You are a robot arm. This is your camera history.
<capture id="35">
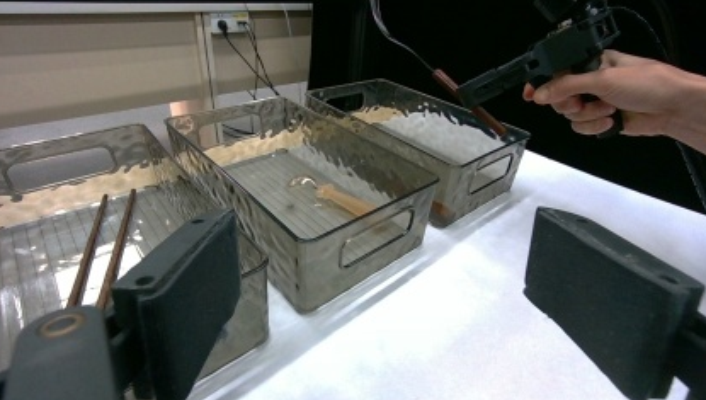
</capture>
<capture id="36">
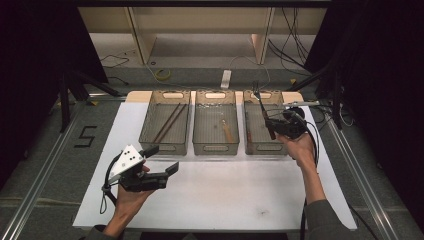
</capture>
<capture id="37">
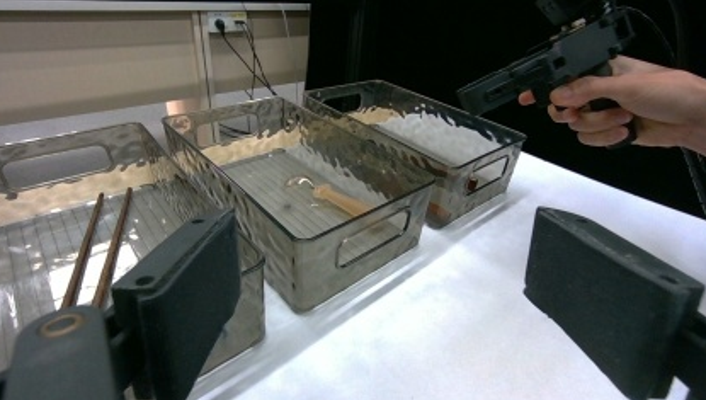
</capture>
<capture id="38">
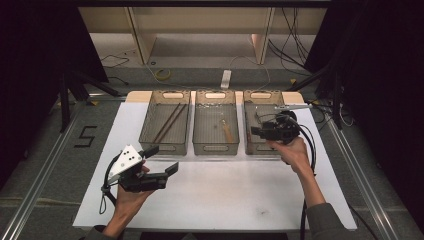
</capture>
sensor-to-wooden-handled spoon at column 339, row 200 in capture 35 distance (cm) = 41.8
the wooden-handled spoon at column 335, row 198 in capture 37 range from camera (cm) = 41.9
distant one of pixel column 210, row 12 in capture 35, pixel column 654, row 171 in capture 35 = pixel column 210, row 12 in capture 35
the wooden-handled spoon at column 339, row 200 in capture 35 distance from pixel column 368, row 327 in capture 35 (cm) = 16.9
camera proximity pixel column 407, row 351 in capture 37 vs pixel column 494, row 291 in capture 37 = pixel column 407, row 351 in capture 37
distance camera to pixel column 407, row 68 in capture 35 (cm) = 113.2
